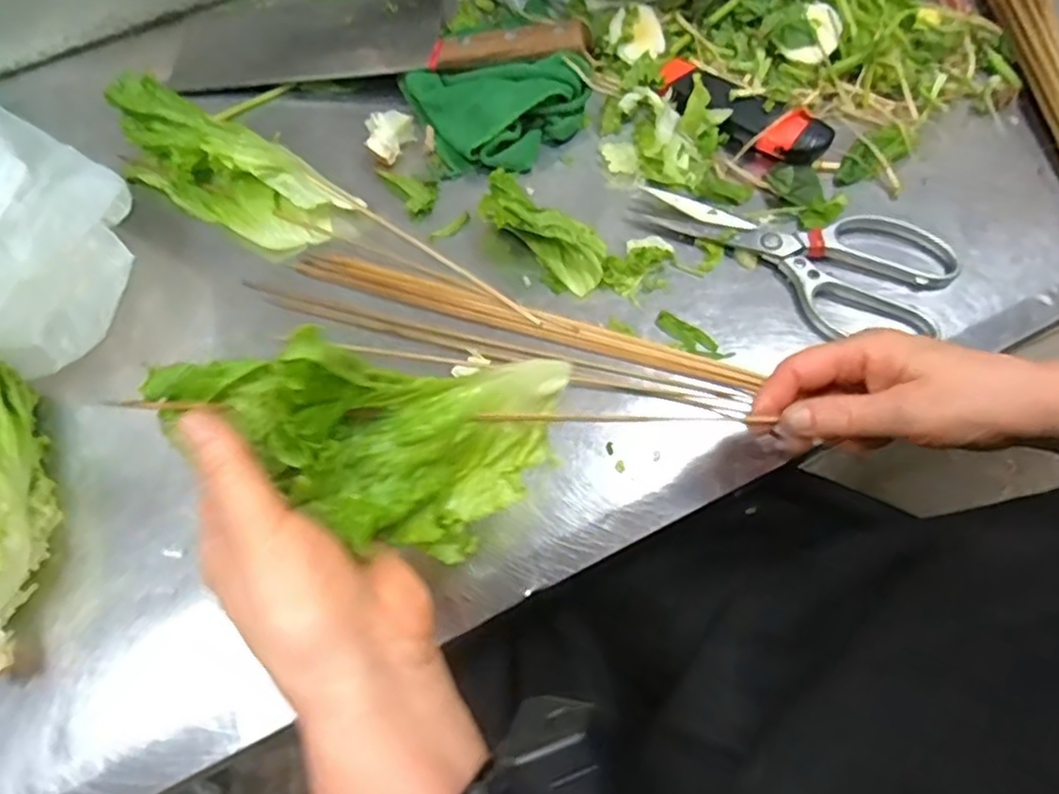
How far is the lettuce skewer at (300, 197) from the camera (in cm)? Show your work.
Edge pixels: (121, 120), (542, 320)
Real size parallel to the image plane ≈ 33.7 cm
Size in pixels = √((542 - 121)² + (320 - 120)²) = 466 px
Focal length ≈ 690 px
Distance from the camera = focal length × real size / size in pixels = 690 × 33.7 / 466 = 49.9 cm
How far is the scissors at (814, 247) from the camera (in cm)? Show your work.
Edge pixels: (633, 218), (957, 259)
Real size parallel to the image plane ≈ 22.7 cm
Size in pixels = √((957 - 633)² + (259 - 218)²) = 327 px
Distance from the camera = focal length × real size / size in pixels = 690 × 22.7 / 327 = 47.9 cm
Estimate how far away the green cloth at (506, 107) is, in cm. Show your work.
Edge pixels: (414, 111), (591, 91)
Real size parallel to the image plane ≈ 13.9 cm
Size in pixels = √((591 - 414)² + (111 - 91)²) = 178 px
Distance from the camera = focal length × real size / size in pixels = 690 × 13.9 / 178 = 53.9 cm
